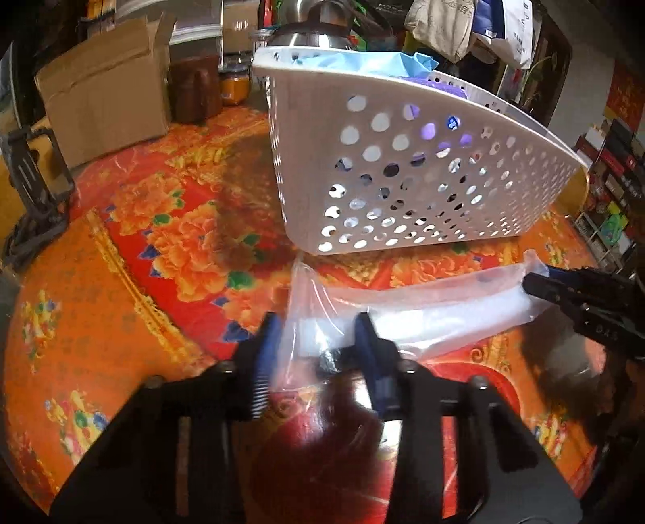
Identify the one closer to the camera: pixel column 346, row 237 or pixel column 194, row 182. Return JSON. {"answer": "pixel column 346, row 237"}
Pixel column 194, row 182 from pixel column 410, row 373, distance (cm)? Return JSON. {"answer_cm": 24.2}
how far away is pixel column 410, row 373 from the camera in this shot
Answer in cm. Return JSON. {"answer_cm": 7.4}
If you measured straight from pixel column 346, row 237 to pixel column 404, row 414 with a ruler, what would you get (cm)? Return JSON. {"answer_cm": 10.7}
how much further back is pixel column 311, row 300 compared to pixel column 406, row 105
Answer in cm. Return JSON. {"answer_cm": 7.5}
